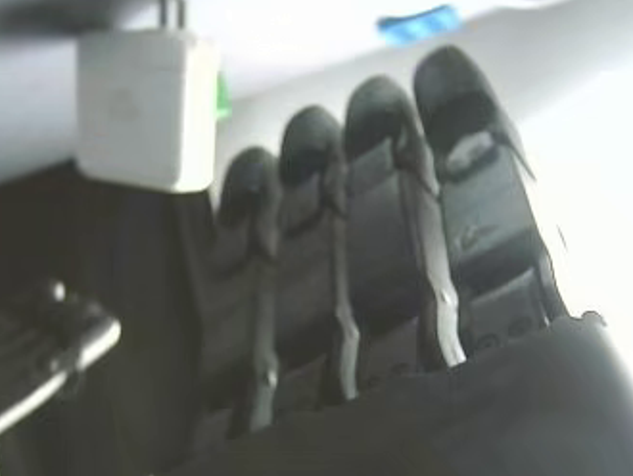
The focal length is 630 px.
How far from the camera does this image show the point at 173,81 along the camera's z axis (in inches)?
12.10

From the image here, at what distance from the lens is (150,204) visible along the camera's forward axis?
2.693 ft

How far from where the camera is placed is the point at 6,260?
835 millimetres

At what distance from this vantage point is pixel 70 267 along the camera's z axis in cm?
82.7

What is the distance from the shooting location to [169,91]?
1.012 ft

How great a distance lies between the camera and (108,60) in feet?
1.071
